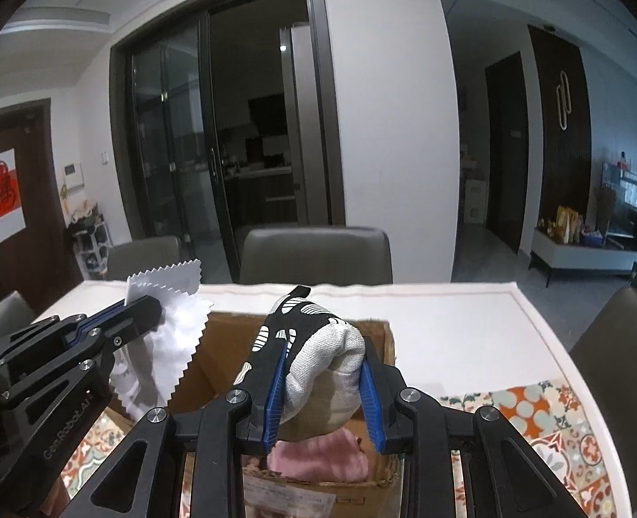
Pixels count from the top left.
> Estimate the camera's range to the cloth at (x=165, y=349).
The distance from the camera to the cloth at (x=165, y=349) comes out to 0.13 metres.
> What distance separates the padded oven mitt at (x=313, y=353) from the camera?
The photo places the padded oven mitt at (x=313, y=353) at a depth of 0.09 metres.
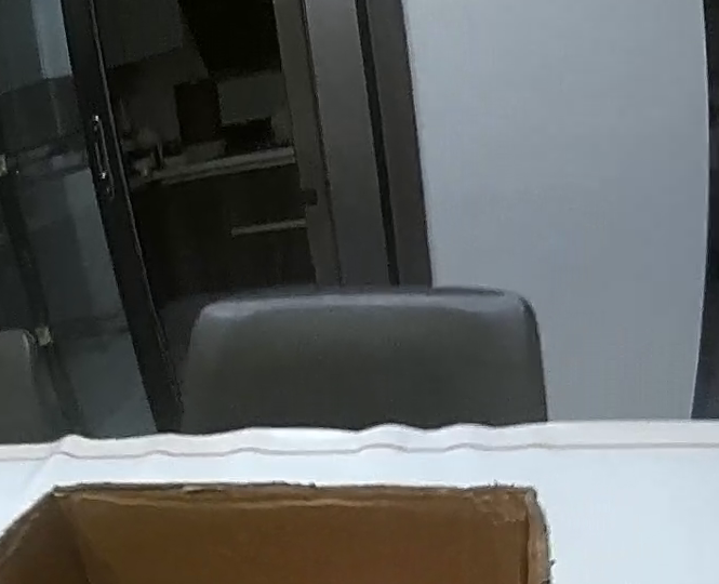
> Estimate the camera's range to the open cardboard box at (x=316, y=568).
The distance from the camera to the open cardboard box at (x=316, y=568) comes out to 0.27 metres.
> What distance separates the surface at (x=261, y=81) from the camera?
The photo places the surface at (x=261, y=81) at a depth of 3.53 metres.
